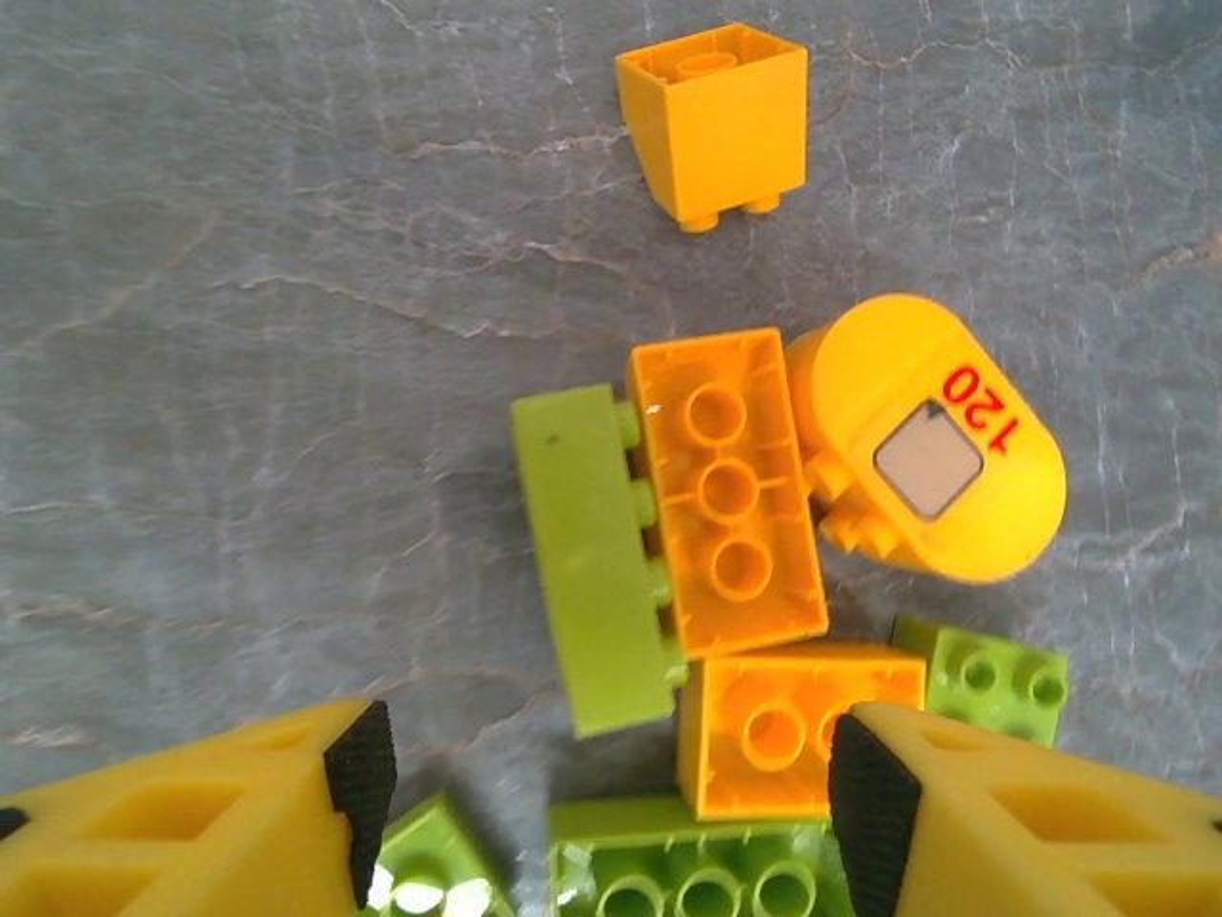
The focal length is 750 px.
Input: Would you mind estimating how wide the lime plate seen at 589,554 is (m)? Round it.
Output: Approximately 0.02 m.
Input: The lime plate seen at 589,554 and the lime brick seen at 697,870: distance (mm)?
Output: Approximately 69 mm.
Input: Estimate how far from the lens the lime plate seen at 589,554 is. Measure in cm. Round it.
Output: Approximately 14 cm.
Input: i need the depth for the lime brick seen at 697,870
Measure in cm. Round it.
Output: Approximately 15 cm.
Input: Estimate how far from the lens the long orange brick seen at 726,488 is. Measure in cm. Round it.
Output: Approximately 16 cm.
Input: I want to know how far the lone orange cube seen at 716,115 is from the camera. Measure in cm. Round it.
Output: Approximately 15 cm.
